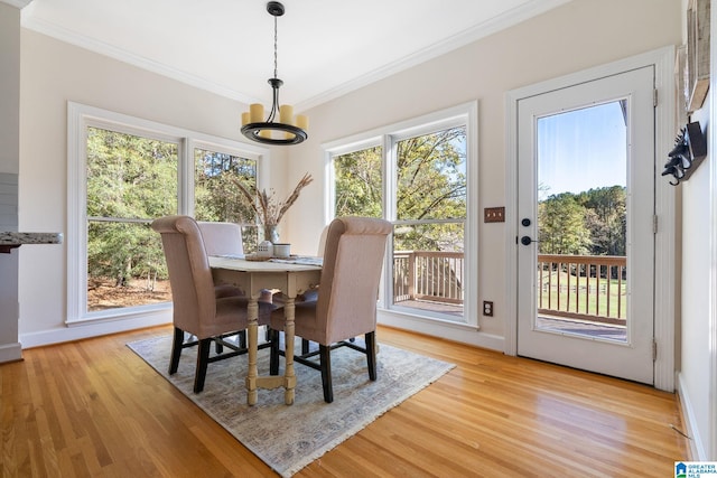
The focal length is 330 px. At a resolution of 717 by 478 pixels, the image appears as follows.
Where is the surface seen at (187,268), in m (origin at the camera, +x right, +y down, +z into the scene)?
(-1.01, 0.17, 1.96)

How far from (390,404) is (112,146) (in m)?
3.53

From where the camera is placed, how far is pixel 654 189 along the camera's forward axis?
6.80ft

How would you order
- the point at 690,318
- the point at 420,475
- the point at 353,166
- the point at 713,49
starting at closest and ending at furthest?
the point at 713,49, the point at 420,475, the point at 690,318, the point at 353,166

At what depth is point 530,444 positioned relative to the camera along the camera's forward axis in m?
1.49

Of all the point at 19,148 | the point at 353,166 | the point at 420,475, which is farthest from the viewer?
the point at 353,166

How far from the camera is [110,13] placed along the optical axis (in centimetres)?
268

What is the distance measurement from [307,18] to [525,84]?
1.84 metres

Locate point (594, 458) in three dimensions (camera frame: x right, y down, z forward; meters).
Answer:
(0.99, 0.92, 1.40)

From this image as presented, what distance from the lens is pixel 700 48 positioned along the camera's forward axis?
113cm

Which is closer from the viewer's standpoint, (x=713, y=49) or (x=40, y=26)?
(x=713, y=49)

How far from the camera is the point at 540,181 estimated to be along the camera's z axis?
2535 mm

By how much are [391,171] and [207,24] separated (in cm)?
212

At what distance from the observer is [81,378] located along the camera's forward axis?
216 cm

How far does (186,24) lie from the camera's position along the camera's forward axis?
2.80m

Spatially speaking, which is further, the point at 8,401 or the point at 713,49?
the point at 8,401

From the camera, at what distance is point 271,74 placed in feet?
12.1

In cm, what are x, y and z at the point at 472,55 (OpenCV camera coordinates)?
(100, -161, 292)

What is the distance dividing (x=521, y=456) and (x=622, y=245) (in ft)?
5.21

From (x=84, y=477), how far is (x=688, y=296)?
2.86 metres

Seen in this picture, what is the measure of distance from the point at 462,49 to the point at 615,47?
3.84 ft

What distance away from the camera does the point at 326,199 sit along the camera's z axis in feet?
13.9

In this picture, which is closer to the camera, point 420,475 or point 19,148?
point 420,475
